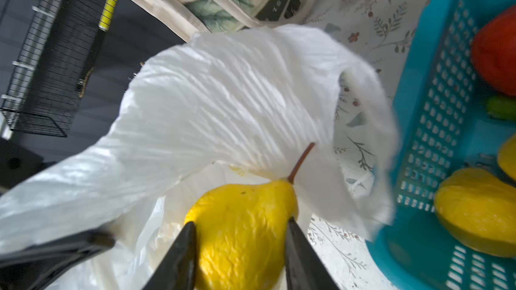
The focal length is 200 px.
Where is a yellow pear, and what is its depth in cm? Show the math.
Position in the image: (245, 248)
Edge pixels: (190, 208), (286, 230)
Span in pixels = √((286 − 190)² + (230 − 208)²) = 98 px
Physical span ≈ 4.2 cm
Distance from the camera = focal length × physical span / span in pixels = 200 × 4.2 / 98 = 8.6 cm
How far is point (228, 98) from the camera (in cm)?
10.1
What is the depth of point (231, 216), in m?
0.08
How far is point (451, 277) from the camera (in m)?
0.14
